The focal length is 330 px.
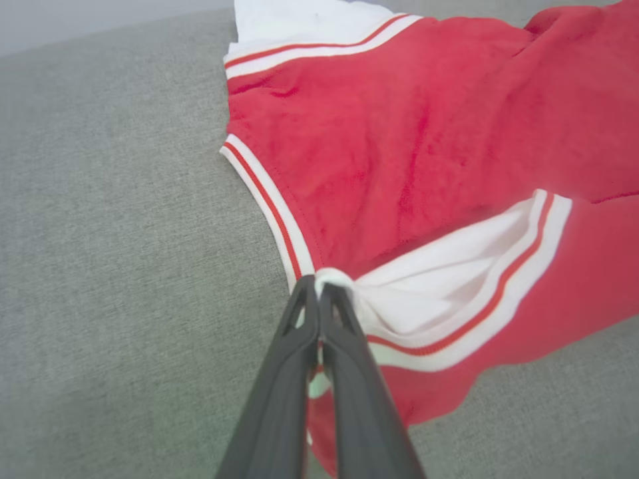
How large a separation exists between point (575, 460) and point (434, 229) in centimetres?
13.4

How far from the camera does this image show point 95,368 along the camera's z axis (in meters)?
0.17

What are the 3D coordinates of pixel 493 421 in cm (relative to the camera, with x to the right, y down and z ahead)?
(8.6, 9.1, 16.1)

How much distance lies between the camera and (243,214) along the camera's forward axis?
0.20 meters

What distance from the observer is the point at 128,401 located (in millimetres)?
162

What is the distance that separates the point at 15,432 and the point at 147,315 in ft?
0.26

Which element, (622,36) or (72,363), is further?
(622,36)

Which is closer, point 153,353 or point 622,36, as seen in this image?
point 153,353

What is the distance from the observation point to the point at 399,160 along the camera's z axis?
7.76 inches

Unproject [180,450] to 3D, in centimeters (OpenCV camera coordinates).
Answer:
(-6.7, 10.1, 15.7)

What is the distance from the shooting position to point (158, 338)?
0.17 m

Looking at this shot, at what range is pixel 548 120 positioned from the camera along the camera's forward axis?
220 mm

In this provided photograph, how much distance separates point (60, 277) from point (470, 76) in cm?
29.1

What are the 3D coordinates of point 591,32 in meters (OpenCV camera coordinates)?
(0.231, -0.176, 0.257)

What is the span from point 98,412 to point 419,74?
0.908ft

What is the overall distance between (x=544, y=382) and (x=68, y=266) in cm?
26.6

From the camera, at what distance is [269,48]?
22.8 cm

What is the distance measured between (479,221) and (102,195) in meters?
0.23

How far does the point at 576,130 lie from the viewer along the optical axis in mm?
217

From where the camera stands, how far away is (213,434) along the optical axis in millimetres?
160
